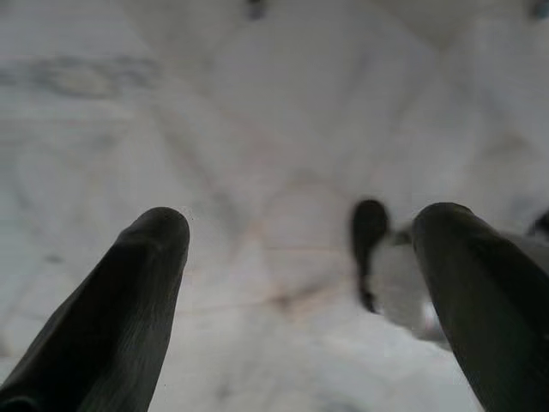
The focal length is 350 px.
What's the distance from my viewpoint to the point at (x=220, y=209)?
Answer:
That's 0.59 m.
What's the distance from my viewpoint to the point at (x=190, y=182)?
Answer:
That's 0.59 m.
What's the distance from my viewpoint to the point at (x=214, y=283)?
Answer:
That's 0.60 m.
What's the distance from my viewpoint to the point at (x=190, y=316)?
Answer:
That's 0.61 m.
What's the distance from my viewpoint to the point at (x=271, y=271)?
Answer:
That's 0.59 m.
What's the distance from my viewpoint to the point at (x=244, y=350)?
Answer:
That's 0.60 m.
